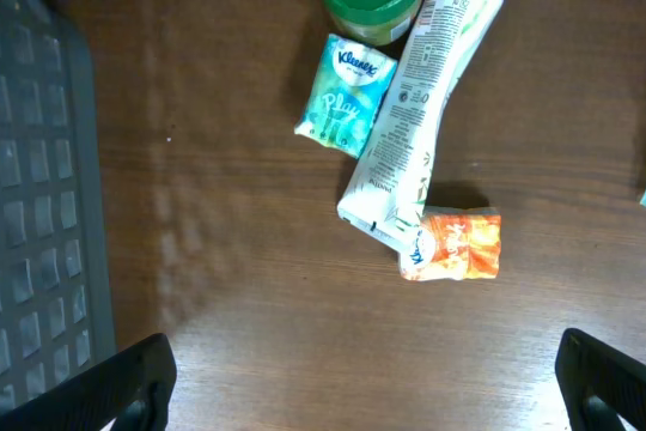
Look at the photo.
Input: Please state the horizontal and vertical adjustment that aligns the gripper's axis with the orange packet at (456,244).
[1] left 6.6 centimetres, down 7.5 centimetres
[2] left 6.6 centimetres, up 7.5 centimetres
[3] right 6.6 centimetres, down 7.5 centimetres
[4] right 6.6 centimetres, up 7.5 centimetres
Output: 3
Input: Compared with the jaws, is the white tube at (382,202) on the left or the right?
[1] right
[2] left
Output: 1
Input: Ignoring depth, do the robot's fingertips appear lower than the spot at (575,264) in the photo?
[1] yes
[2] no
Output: 1
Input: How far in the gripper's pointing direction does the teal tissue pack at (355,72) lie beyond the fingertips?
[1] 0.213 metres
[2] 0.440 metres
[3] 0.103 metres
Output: 1
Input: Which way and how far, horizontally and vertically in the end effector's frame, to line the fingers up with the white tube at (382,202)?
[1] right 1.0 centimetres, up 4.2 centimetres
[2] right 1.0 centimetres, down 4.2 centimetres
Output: 2
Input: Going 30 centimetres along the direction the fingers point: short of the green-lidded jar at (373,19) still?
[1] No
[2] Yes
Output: 1
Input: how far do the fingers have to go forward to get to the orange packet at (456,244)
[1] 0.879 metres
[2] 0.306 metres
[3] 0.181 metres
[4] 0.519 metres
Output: 3
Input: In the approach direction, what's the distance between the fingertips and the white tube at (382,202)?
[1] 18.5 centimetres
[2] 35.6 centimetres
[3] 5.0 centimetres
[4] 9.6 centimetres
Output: 1
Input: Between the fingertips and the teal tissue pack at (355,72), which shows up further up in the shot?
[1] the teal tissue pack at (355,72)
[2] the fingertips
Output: 1
